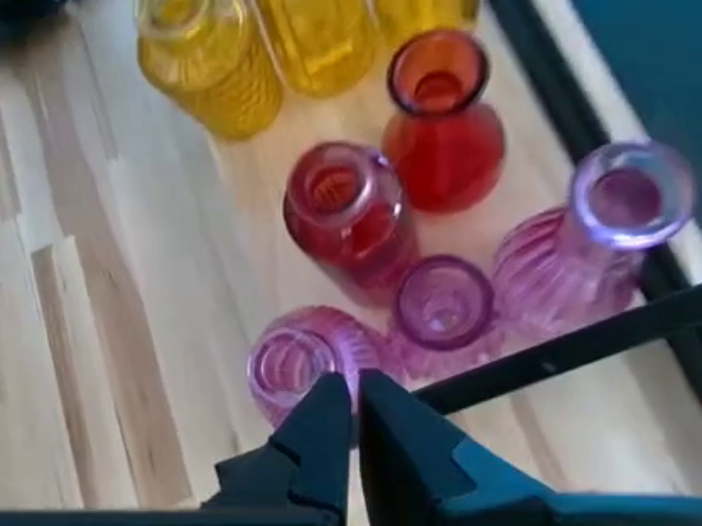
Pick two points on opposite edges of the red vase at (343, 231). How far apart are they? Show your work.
Actual span ~ 4.5 cm
Edge pixels: (316, 260), (395, 178)
Apparent span = sqrt((395 - 316)**2 + (260 - 178)**2) = 114 px
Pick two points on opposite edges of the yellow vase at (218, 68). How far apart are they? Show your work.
Actual span ~ 7.7 cm
Edge pixels: (140, 68), (272, 68)
Apparent span = 272 - 140 = 132 px
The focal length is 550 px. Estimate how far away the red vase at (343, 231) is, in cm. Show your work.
Distance = focal length * actual span / apparent span = 550 * 4.5 / 114 = 21.7 cm
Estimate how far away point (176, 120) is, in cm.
44.2
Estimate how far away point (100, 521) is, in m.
0.035
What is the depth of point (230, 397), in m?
0.388
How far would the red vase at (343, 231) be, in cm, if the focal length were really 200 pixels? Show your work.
Distance = focal length * actual span / apparent span = 200 * 4.5 / 114 = 7.9 cm
